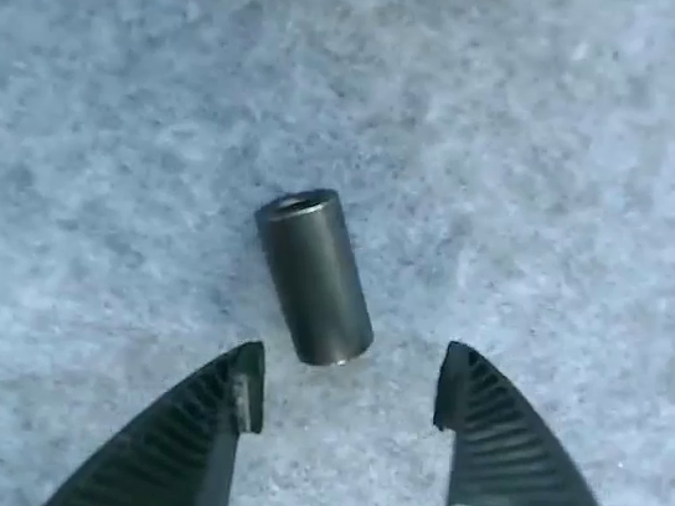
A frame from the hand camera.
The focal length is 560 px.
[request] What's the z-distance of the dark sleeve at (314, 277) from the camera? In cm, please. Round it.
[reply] 12
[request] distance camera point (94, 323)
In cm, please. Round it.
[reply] 13
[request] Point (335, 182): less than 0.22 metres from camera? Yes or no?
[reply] yes
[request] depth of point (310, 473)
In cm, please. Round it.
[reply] 15
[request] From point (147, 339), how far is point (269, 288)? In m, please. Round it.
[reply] 0.03
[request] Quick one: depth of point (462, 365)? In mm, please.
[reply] 115
